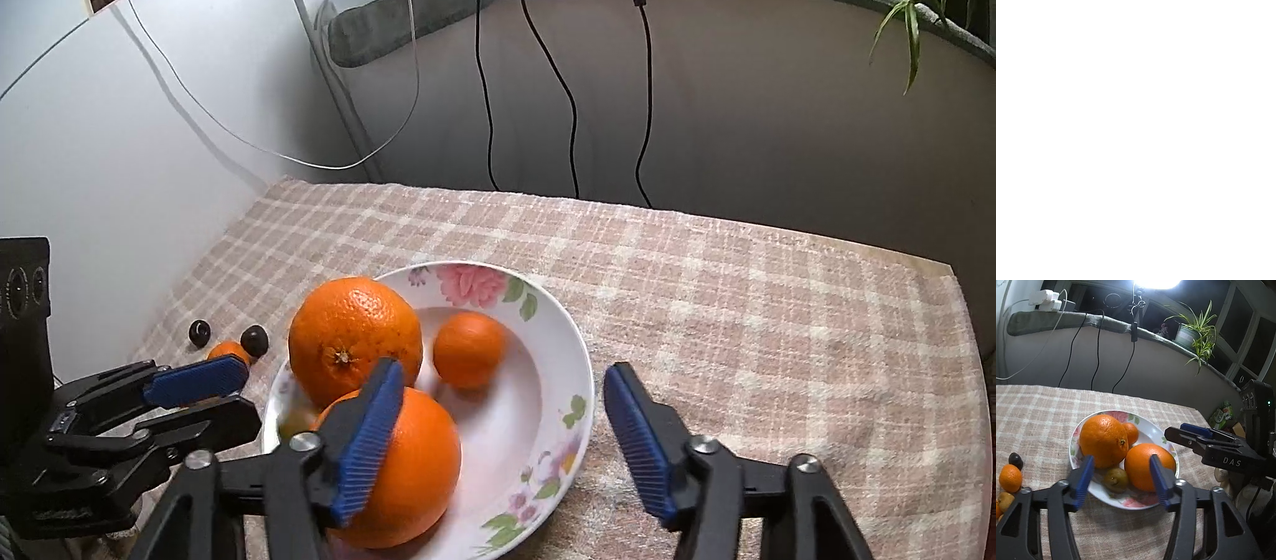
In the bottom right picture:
Question: What's the z-distance of the floral white plate seen at <1152, 428> from the camera (centimetres)?
Answer: 26.0

Question: Which is the far one, the point at <1179, 323> or the small mandarin seen at <1131, 432>?
Answer: point at <1179, 323>

Question: is the brownish-green fruit seen at <1115, 480> closer than 7.4 cm to the camera
Reply YES or NO.
Answer: NO

Question: how far the small mandarin seen at <1131, 432> from the brownish-green fruit seen at <1115, 480>
Answer in centimetres.
Answer: 9.1

Question: What's the 3D distance the potted plant seen at <1188, 334> to the floral white plate seen at <1152, 428> (centimetres)?
Answer: 48.7

Question: Between the point at <1072, 370> and the point at <1179, 323>, what's the distance (centimetres)?
Answer: 52.7

Question: Which of these is closer to the viewer: the point at <1055, 368> or the point at <1141, 365>?
Answer: point at <1055, 368>

